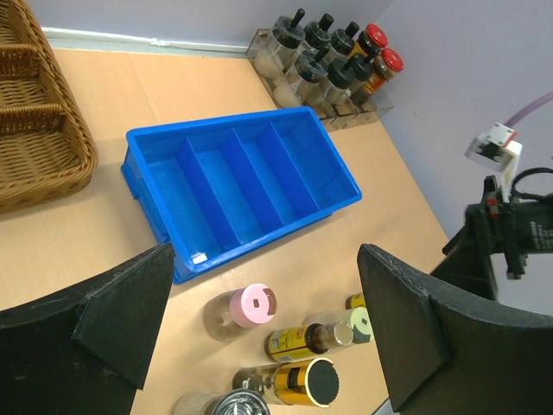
How far away does the pink-lidded jar located at (x=255, y=304) sit from the point where this was shot? Reply in plain English. Answer: That's 15.1 inches.
By how much does the camera's distance to the point at (x=225, y=381) exceed its distance to the point at (x=22, y=354)? Reply in plain English. Answer: 14.6 inches.
Estimate how far the point at (x=84, y=156) lies from the pink-lidded jar located at (x=255, y=304) in the physical scene. Reply in plain English. Answer: I get 10.6 inches.
Tell me the distance between the camera and the point at (x=515, y=207). Reply in plain English. Answer: I'd estimate 13.8 inches.
Give me the range from the camera to the point at (x=84, y=156). Reply in plain English. Answer: Maybe 15.9 inches.
The point at (x=395, y=378) and the point at (x=41, y=201): which one is nearer to the camera? Reply in plain English. Answer: The point at (x=395, y=378).
What distance separates the point at (x=164, y=61) from the camera? Reply in plain English. Answer: 23.6 inches.
